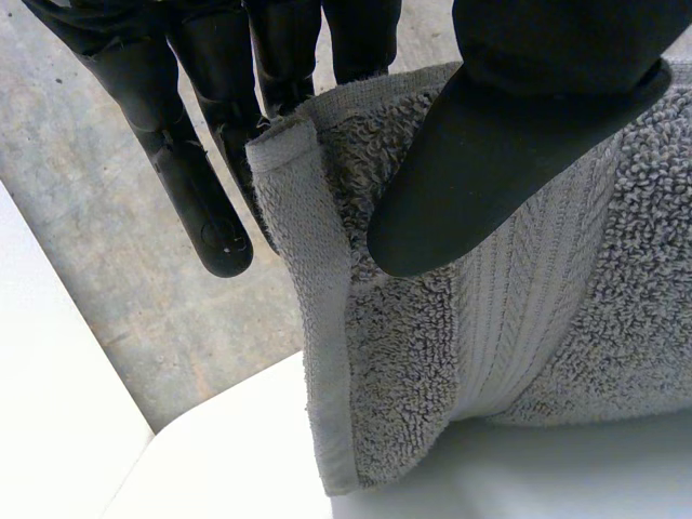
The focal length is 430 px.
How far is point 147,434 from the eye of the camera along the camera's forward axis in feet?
1.863

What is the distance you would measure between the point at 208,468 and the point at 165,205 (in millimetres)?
340

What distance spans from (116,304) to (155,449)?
19.7cm

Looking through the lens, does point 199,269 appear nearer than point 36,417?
No

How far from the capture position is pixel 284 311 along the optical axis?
23.90 inches

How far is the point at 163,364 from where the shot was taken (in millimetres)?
589

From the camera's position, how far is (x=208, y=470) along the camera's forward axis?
0.408m

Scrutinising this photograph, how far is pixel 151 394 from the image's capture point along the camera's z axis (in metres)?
0.590

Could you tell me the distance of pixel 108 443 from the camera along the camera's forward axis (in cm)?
49.2

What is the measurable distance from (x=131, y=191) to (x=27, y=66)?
0.199 metres

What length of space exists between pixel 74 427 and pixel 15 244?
22.9cm

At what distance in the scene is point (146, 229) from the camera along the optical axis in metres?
0.572

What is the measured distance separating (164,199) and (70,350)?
220 mm

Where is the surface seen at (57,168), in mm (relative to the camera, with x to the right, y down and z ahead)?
(-379, -125, 551)

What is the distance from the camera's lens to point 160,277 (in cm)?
57.9

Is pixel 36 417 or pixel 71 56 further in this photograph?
pixel 71 56

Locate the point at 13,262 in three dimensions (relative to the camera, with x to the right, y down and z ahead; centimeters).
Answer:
(-38.6, -0.1, 48.7)

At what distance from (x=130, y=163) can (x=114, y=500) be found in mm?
405

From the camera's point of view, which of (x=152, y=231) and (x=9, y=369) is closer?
(x=9, y=369)

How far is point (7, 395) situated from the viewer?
0.401m

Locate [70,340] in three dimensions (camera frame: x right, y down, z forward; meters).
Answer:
(-0.337, 0.094, 0.514)
